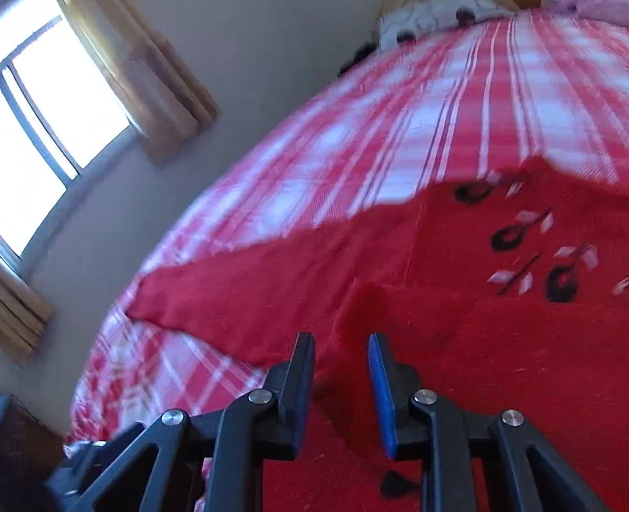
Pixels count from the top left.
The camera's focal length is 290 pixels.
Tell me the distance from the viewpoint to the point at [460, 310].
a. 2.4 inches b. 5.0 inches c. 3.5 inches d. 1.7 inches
b
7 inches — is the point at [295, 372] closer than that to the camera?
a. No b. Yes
b
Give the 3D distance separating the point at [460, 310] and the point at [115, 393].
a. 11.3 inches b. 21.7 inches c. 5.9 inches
a
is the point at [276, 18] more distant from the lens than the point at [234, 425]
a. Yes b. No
a
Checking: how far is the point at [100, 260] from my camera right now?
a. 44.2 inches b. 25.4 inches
a
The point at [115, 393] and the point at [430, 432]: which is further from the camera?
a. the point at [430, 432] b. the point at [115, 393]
b
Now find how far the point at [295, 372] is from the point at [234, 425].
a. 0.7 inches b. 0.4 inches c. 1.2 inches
c
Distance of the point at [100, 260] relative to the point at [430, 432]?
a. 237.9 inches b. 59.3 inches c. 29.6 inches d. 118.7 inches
b
